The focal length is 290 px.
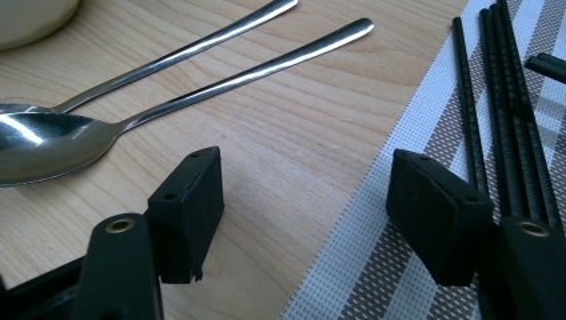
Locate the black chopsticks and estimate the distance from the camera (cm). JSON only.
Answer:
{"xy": [497, 114], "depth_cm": 12.3}

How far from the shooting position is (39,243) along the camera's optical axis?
3.85 inches

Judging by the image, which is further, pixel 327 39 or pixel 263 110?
pixel 327 39

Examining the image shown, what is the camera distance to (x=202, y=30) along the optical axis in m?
0.152

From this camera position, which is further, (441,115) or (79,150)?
(441,115)

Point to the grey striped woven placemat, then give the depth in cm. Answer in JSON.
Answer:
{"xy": [375, 267], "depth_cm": 9.6}

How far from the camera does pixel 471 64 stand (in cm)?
14.3

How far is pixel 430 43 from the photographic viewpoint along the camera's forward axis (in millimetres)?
151

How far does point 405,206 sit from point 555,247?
0.105 feet

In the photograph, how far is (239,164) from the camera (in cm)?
11.4

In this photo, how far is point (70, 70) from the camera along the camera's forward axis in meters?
0.137

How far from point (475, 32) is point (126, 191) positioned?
0.187 metres

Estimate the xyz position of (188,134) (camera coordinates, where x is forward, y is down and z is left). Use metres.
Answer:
(0.121, -0.011, 0.039)

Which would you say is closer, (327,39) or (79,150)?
(79,150)

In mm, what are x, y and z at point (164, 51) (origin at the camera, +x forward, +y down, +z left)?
(144, -54, 58)

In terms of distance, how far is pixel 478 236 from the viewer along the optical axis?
6.4 centimetres

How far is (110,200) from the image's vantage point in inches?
4.16

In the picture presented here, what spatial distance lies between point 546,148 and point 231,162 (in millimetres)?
130

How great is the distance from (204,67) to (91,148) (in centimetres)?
6.1
